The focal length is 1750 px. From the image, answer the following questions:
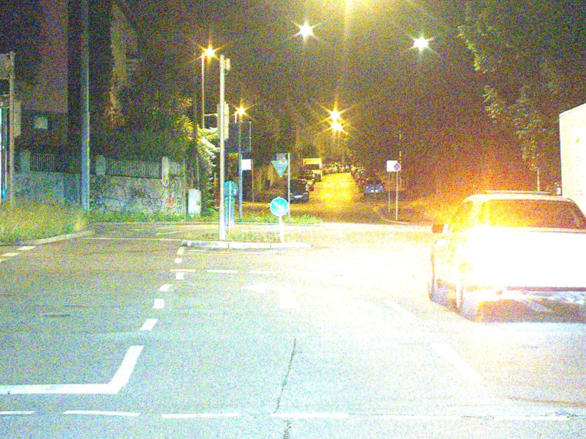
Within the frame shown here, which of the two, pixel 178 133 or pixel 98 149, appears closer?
pixel 98 149

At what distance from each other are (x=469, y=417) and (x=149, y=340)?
583 centimetres

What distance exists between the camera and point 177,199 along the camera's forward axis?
73017 millimetres

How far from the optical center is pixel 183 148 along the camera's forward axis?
244 feet

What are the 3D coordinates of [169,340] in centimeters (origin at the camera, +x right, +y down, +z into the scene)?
(-119, 116, 1691)

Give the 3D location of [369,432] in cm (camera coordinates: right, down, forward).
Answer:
(47, 131, 1084)

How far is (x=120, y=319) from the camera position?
19.3m

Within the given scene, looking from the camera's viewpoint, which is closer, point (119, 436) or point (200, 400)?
point (119, 436)

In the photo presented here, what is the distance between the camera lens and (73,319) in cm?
1931

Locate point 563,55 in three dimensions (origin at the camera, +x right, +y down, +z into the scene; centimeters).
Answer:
(664, -399, 4272)

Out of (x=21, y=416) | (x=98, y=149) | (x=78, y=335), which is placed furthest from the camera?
(x=98, y=149)

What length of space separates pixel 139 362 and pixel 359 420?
12.5 feet

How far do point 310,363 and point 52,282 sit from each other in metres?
11.0

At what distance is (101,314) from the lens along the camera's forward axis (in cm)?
2005

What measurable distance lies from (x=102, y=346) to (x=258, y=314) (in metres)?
4.23

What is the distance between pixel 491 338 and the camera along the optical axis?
697 inches

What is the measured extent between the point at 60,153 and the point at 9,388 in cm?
5578

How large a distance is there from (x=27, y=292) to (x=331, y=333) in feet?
22.9

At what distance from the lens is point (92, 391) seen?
12.8 metres

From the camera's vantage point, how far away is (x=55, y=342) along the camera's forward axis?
16663 millimetres

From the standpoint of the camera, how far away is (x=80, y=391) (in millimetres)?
12732

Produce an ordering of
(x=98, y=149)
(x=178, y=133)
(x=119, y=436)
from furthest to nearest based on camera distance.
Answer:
(x=178, y=133) > (x=98, y=149) > (x=119, y=436)

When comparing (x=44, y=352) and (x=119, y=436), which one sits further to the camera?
(x=44, y=352)
